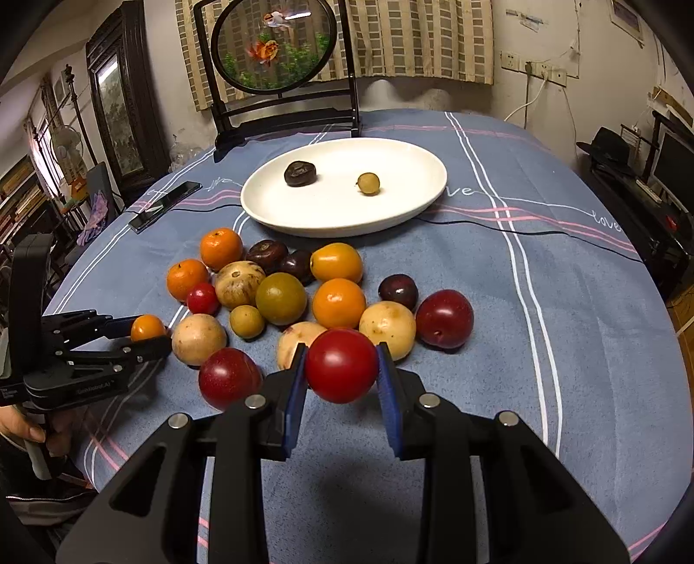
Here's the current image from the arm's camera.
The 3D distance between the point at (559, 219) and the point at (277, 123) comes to 601 millimeters.
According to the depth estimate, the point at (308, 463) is 127 millimeters from the camera.
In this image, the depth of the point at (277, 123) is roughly 543 millimeters.
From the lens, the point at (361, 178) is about 297 millimeters away.
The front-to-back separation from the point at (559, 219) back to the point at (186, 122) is 955 millimeters.
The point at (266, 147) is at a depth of 508 millimeters.
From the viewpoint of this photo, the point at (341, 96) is 989 millimeters away.
